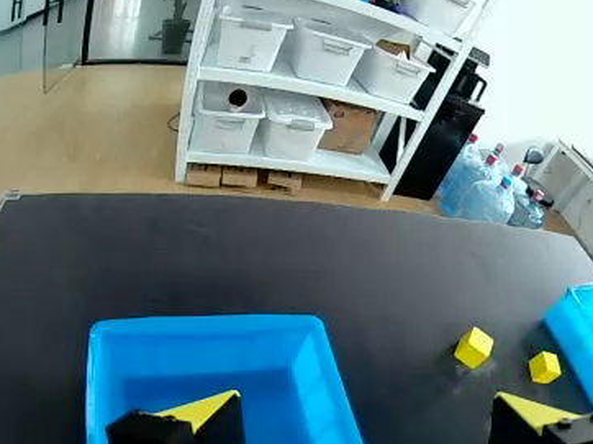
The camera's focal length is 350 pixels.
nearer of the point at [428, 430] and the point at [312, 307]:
The point at [428, 430].
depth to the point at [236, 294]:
33 centimetres.
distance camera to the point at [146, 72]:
258 centimetres.
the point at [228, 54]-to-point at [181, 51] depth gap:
145 centimetres.
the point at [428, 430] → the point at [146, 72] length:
311 centimetres.
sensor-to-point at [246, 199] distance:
45 centimetres.
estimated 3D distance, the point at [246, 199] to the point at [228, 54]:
110 centimetres.
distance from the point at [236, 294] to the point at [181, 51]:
308 centimetres.
